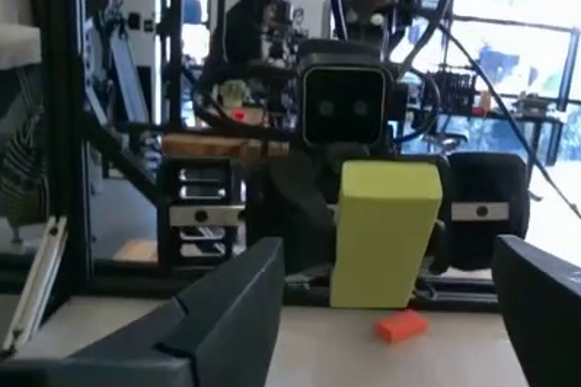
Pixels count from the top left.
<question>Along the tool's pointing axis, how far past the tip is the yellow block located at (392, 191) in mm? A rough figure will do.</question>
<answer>38</answer>
